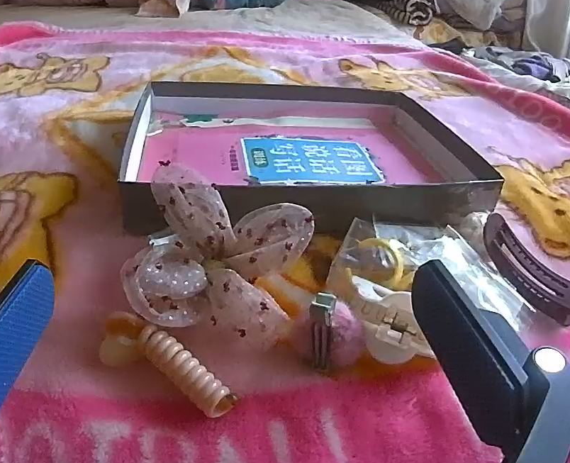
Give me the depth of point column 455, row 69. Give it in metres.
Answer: 0.764 metres.
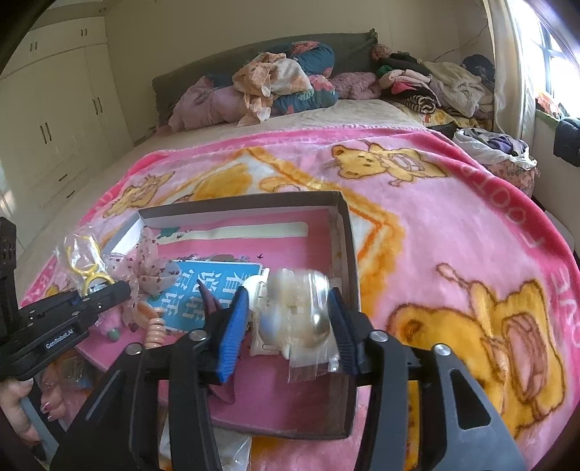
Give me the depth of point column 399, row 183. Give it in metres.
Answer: 0.298 metres.
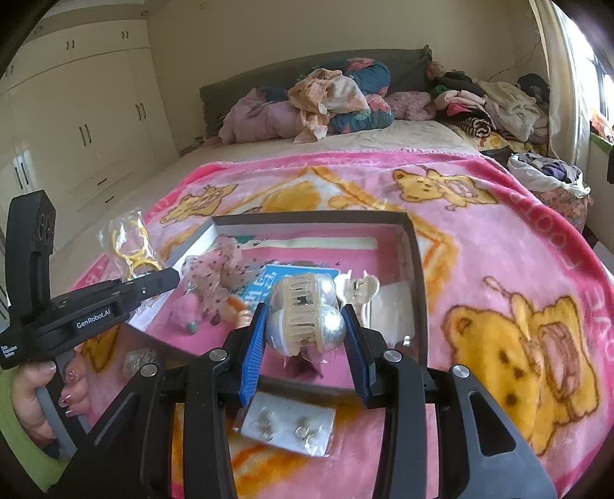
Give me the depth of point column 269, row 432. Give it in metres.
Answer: 0.130 metres.
